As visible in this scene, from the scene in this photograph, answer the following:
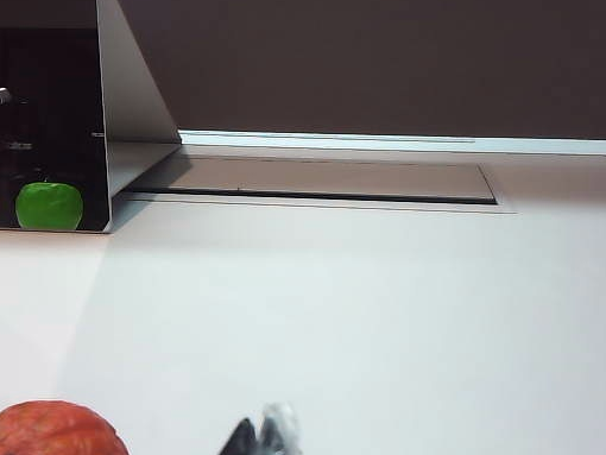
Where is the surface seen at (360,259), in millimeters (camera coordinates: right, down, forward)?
(46, 26, 431)

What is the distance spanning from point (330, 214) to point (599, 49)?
1.129 ft

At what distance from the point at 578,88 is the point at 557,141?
0.064m

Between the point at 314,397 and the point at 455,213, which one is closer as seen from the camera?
the point at 314,397

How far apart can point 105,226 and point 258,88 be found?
24.4 cm

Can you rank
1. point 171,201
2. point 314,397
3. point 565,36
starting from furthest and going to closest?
point 565,36, point 171,201, point 314,397

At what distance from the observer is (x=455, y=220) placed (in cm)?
49.0

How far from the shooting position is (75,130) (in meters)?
0.450

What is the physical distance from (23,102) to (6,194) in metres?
0.079

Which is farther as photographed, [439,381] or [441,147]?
[441,147]

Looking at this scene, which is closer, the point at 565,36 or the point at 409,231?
the point at 409,231

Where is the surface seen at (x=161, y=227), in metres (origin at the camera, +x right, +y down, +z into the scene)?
(-0.125, 0.000, 0.479)

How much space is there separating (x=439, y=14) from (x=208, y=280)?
0.369m

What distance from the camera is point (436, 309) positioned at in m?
0.376

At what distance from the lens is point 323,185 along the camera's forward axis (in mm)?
555

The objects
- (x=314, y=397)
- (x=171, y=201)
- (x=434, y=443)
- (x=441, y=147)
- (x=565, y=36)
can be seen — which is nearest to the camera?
(x=434, y=443)

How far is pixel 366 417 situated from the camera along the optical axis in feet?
0.965

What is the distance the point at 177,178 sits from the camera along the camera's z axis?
57.0 cm

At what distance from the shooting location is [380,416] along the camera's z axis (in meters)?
0.295

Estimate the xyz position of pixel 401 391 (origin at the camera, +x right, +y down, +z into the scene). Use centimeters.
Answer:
(5.6, 9.4, 31.0)

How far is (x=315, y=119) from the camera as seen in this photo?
24.67 inches

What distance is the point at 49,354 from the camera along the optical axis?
33.8 cm

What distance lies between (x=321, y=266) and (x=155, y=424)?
0.177 m
